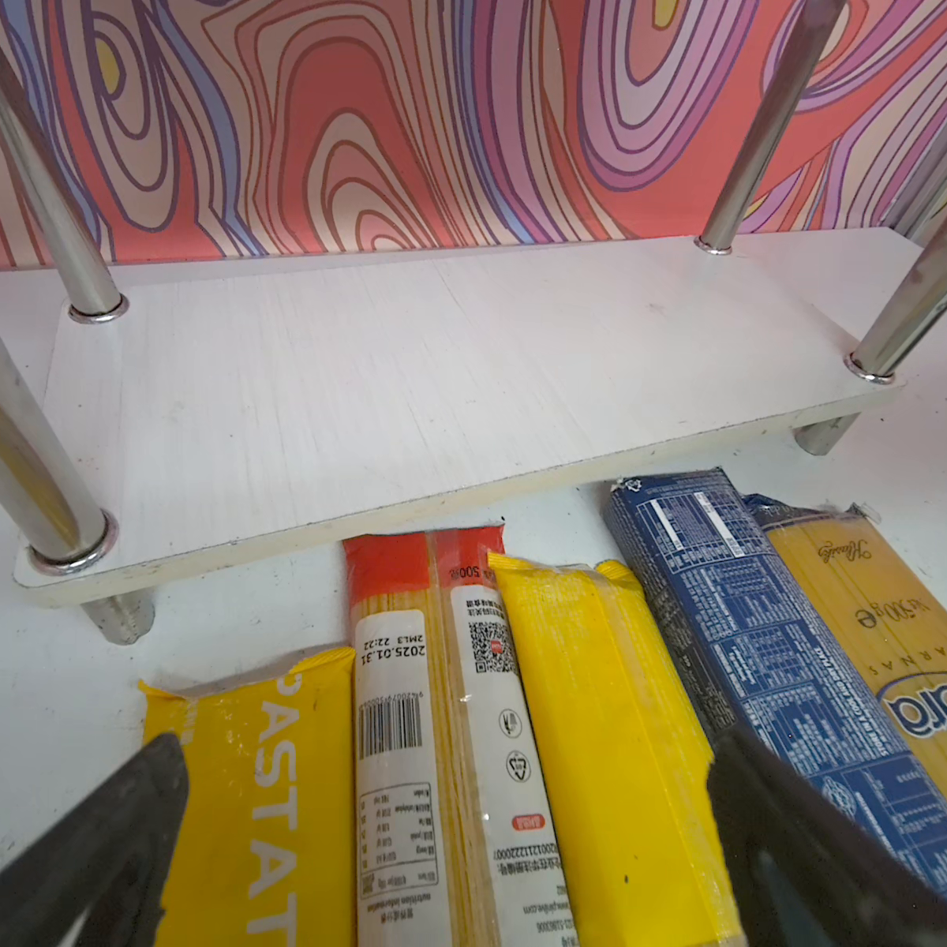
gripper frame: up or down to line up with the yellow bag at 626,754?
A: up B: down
B
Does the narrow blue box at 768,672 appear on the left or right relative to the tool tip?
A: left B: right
B
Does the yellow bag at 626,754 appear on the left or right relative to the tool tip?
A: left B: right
B
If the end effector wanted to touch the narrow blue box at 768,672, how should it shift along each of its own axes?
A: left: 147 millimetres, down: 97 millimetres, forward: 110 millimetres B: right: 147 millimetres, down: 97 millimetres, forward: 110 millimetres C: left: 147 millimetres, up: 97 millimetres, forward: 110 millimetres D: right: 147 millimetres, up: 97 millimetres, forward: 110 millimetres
B
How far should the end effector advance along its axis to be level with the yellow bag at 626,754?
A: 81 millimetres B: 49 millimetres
A
